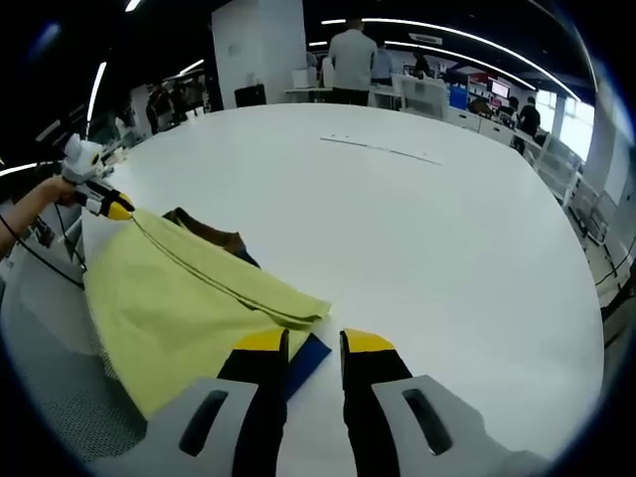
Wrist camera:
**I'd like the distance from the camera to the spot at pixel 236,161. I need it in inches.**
About 16.7 inches from the camera.

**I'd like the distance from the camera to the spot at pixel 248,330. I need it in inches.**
About 5.8 inches from the camera.

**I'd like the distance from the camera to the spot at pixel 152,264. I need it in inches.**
About 7.9 inches from the camera.

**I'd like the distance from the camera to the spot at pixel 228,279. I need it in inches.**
About 7.1 inches from the camera.

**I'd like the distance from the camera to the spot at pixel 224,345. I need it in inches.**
About 5.3 inches from the camera.

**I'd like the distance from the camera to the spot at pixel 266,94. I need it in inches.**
About 90.8 inches from the camera.

